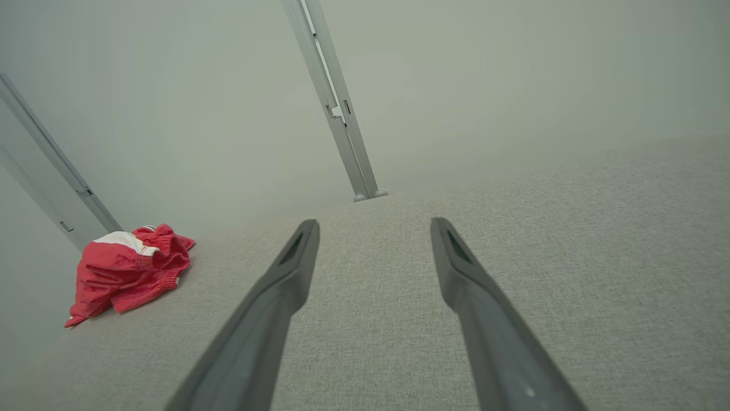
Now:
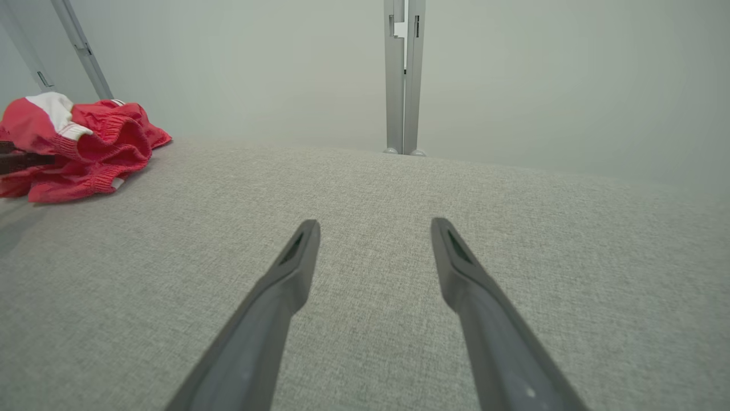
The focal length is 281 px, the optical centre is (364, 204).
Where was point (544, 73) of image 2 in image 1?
[445, 111]
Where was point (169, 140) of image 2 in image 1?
[193, 243]
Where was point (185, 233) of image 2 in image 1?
[239, 291]
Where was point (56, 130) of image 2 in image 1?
[137, 252]
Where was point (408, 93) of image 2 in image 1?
[357, 152]
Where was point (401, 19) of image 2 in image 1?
[335, 105]
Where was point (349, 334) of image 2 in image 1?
[347, 303]
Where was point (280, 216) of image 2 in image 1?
hidden
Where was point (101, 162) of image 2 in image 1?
[163, 269]
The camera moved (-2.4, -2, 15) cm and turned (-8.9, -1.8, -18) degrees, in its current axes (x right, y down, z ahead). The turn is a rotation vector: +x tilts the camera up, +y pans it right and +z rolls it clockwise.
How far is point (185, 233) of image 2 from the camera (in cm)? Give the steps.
In image 1: (239, 291)
Lens distortion: small
Without the rotation = (239, 291) rotated by (8.9, 1.8, 18) degrees = (239, 206)
Disparity in x = 239 - 185 = 54 px
Pixels from centre = 239 - 364 = -125 px
Depth = (focal length * move right - pixels from centre * move ahead) / disparity = (281 * (-2.4) - (-125) * 15) / 54 = (-674.4 - (-1875)) / 54 = 1200.6 / 54 = 22.2 cm
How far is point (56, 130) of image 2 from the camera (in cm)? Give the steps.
In image 1: (137, 252)
Lens distortion: too large to triangulate
Depth by eye ≈ 24.5 cm
